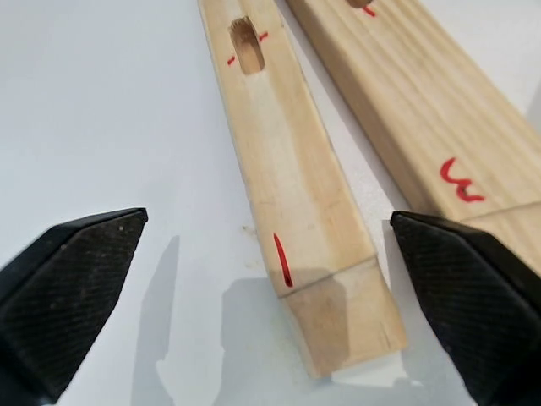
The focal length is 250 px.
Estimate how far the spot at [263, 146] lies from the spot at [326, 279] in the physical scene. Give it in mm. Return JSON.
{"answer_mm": 57}

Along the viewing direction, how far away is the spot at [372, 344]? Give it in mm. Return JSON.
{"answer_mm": 81}

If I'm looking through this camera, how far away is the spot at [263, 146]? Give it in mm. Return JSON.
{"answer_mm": 105}

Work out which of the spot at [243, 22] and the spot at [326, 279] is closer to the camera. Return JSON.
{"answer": "spot at [326, 279]"}

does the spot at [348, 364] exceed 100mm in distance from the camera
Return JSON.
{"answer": false}

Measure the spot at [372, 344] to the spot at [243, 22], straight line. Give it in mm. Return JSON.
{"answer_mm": 153}

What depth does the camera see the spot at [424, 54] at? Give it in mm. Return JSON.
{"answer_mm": 105}

